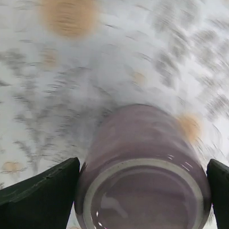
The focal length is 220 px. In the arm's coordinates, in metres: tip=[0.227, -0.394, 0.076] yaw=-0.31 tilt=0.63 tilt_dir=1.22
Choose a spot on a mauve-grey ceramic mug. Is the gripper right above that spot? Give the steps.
Mauve-grey ceramic mug: pixel (143, 214)
Where the gripper would land: (141, 163)
Error right in the image ≈ 0.000 m
Error up in the image ≈ -0.015 m
Image right, in the arm's axes = (cos(yaw), sin(yaw)) = (cos(-0.31), sin(-0.31)) = (0.952, -0.305)
Image up, in the arm's axes = (-sin(yaw), cos(yaw)) = (0.305, 0.952)
Move = error right · image right + error up · image up = 0.000 · (0.952, -0.305) + (-0.015) · (0.305, 0.952) = (-0.005, -0.014) m
Goal = tip + move = (0.227, -0.394) + (-0.005, -0.014) = (0.222, -0.408) m
Length of the move = √((-0.005)² + (-0.014)²) = 0.015 m
Lined up (within 0.02 m)? 0.015 < 0.02, so yes
